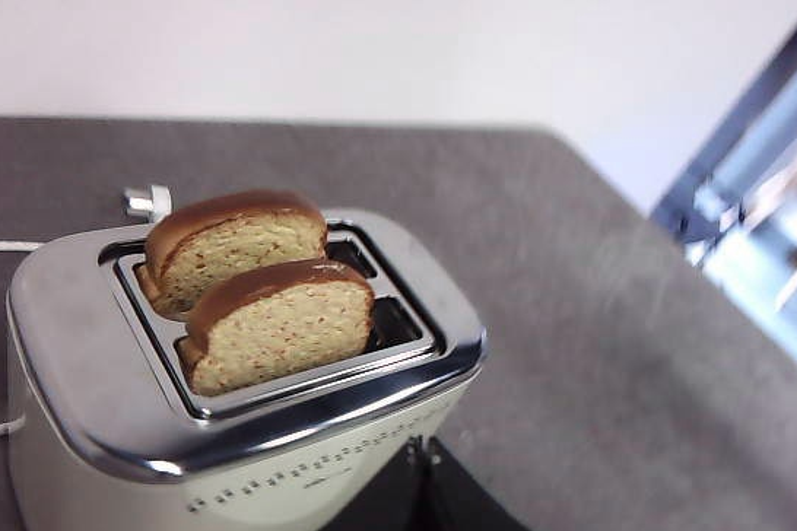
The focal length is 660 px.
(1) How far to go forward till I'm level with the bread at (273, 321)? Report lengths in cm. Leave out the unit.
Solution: 19.3
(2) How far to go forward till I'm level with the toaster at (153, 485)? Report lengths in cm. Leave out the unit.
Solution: 13.3
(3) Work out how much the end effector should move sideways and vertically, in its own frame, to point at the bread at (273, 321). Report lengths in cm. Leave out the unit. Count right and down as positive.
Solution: [-7.4, 4.1]
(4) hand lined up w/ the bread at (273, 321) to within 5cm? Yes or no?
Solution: no
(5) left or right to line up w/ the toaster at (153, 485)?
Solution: left
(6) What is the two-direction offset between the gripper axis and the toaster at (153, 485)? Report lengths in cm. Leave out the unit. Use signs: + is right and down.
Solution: [-11.7, 9.5]
